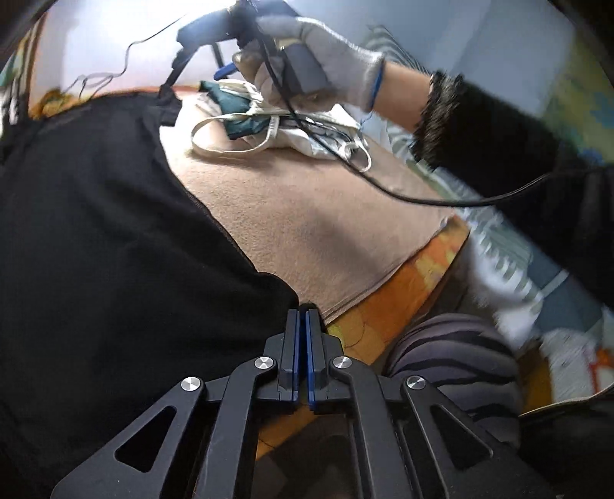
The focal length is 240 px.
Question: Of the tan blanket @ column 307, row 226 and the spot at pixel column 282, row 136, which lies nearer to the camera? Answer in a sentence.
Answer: When the tan blanket @ column 307, row 226 and the spot at pixel column 282, row 136 are compared by distance to the camera, the closer is the tan blanket @ column 307, row 226.

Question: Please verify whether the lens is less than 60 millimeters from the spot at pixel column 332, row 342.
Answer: Nope.

